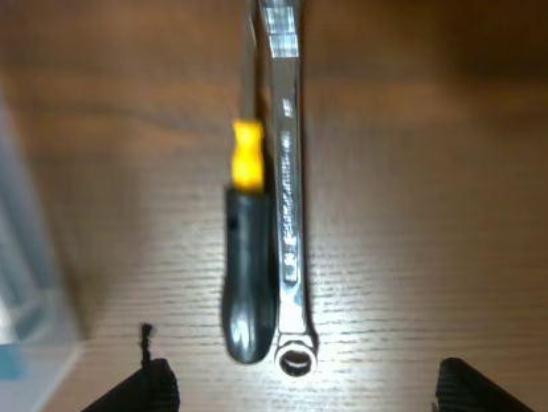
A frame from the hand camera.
Input: Looking at the picture, is the black-and-yellow screwdriver located at <242, 252> to the right or to the left of the fingertips?
A: right
B: left
Output: B
Input: Along the gripper's pointing axis, does a displacement of 7 in bring the fingertips beyond the plane level with the metal wrench located at <286, 199>?
A: No
B: Yes
Output: B
